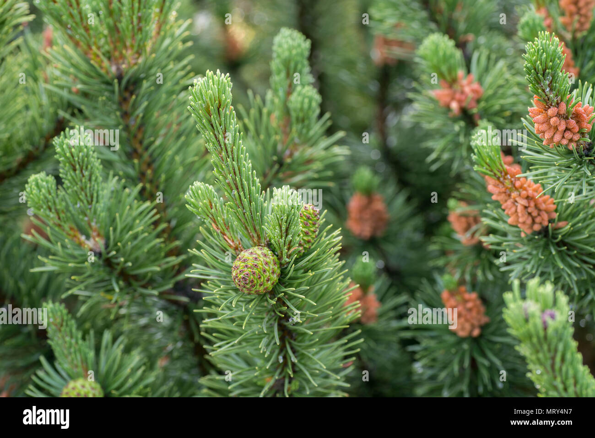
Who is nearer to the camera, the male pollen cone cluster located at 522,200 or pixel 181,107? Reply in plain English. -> The male pollen cone cluster located at 522,200 is closest.
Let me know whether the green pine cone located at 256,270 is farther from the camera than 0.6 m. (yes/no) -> no
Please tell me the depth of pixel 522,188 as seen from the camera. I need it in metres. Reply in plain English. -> About 0.363 m from the camera.
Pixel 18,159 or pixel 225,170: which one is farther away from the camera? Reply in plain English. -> Pixel 18,159, I'd say.
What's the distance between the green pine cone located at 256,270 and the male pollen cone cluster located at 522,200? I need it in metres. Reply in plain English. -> Close to 0.143 m.
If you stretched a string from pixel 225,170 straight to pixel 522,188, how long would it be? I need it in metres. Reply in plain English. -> ~0.153 m
